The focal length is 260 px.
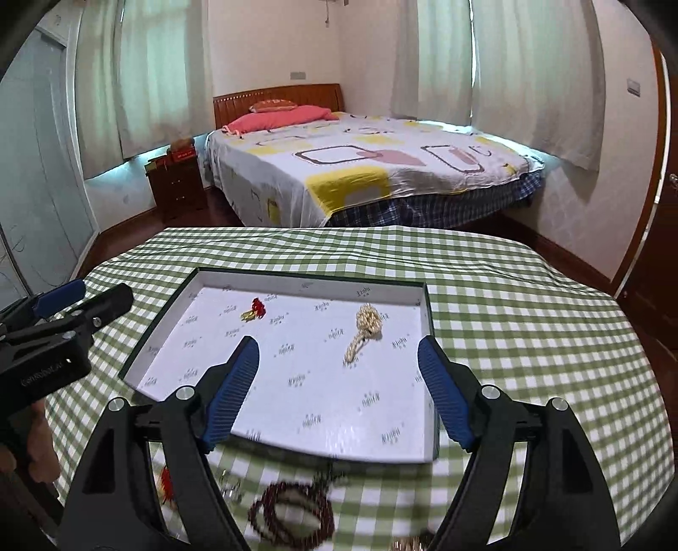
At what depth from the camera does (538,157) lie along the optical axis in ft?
3.59

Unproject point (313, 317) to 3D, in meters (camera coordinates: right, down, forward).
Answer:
(-0.032, 0.053, 0.317)

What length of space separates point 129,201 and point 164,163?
63.7 centimetres

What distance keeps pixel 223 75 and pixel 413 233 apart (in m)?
2.47

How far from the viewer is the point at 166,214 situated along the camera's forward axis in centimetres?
181.4

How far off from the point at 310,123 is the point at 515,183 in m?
1.55

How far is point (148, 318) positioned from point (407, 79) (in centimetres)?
216.2

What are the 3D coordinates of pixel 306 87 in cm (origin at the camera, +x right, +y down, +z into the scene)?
(-33.2, -190.5, 216.5)

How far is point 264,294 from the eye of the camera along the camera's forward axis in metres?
0.35

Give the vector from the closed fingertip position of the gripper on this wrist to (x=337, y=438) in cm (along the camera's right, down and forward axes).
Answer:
(-0.3, 10.9, 6.9)

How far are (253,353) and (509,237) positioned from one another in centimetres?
173.1

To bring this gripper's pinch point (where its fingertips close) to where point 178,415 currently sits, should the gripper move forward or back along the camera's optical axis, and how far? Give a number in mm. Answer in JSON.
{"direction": "back", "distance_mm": 73}

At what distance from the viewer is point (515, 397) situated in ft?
0.68

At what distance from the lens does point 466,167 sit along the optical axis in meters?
0.85

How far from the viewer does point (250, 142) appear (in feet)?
3.95

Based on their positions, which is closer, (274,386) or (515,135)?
(274,386)

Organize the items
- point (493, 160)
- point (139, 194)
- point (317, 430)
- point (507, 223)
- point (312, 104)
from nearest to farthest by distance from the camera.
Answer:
point (317, 430)
point (493, 160)
point (507, 223)
point (139, 194)
point (312, 104)

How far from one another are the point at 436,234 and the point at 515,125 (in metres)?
1.26

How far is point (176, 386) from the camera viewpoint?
233 millimetres

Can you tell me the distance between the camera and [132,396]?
21.5 centimetres

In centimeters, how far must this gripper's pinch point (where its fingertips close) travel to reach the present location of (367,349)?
15.8

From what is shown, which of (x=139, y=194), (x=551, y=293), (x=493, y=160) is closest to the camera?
(x=551, y=293)

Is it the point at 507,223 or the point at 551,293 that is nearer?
the point at 551,293

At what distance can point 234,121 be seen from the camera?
1967 mm

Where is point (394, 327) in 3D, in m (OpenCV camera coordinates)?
(0.065, 0.063, 0.297)

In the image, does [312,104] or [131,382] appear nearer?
[131,382]

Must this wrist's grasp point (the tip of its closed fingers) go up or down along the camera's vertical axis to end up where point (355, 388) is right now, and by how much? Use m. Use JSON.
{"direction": "down", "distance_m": 0.076}
